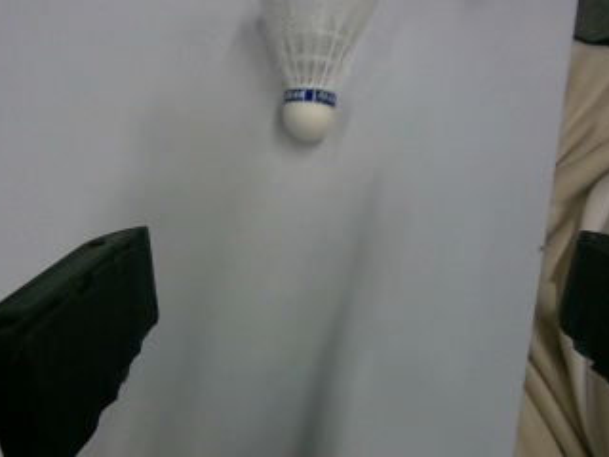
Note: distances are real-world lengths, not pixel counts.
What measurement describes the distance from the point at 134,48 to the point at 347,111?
123 millimetres

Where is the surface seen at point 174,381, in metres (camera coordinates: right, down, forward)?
(-0.060, 0.071, 0.193)

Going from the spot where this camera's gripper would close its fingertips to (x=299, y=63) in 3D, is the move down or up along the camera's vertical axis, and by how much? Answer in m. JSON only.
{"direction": "up", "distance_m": 0.083}

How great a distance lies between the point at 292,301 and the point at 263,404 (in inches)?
1.91

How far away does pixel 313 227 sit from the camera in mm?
207

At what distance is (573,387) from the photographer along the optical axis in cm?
23.3

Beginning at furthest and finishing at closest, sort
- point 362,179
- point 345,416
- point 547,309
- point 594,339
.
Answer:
point 547,309
point 362,179
point 345,416
point 594,339

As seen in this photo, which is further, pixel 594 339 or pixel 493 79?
pixel 493 79

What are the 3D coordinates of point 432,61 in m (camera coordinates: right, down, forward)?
(0.071, -0.092, 0.224)

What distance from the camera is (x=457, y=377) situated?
192 millimetres

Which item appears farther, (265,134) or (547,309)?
(547,309)

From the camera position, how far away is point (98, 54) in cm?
22.8

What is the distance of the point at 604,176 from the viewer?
0.854ft

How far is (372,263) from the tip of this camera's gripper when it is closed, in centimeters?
9.3

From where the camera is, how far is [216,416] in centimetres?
19.0

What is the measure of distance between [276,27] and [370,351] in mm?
160

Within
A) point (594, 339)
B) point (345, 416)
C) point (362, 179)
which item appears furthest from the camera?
point (362, 179)

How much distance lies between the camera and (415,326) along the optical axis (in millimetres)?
197

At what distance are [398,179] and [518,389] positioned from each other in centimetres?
11.6

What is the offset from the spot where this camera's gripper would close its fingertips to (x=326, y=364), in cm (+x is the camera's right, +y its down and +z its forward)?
(-0.4, 5.8, 8.1)

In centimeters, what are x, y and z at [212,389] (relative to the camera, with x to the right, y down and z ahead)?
(-4.2, 7.5, 19.2)

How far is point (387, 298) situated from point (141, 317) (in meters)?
0.135

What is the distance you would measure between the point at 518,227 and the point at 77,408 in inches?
8.03

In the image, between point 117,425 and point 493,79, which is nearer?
point 117,425

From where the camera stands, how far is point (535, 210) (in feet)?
0.682

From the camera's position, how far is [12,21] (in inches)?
9.15

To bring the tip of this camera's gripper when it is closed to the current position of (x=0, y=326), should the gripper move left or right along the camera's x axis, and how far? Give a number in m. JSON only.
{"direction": "left", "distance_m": 0.057}
